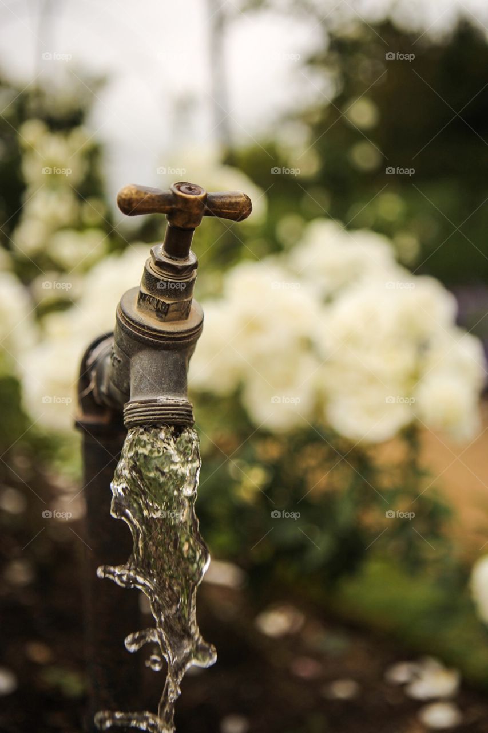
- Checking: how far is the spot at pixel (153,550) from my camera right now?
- Approximately 48.7cm
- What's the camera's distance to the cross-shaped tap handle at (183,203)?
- Approximately 43.1cm
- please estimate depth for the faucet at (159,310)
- Approximately 45.9cm
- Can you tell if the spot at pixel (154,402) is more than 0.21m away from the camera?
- Yes
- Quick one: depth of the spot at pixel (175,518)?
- Approximately 48.0cm
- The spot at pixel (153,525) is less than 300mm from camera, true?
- No
